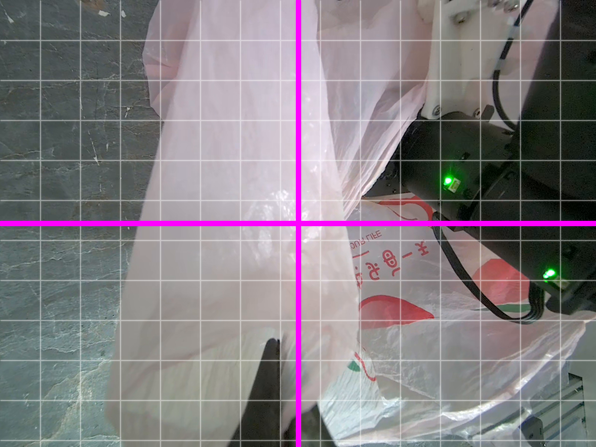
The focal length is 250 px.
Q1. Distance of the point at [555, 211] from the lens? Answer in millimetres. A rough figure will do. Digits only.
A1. 110

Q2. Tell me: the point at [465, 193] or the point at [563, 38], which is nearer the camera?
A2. point at [563, 38]

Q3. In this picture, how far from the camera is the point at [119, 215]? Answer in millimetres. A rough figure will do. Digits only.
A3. 189

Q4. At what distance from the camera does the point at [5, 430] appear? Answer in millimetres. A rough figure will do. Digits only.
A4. 156

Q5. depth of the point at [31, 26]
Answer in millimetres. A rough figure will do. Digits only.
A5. 165

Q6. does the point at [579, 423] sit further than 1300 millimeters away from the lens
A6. No.

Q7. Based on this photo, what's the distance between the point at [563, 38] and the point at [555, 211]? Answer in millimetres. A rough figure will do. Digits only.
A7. 63

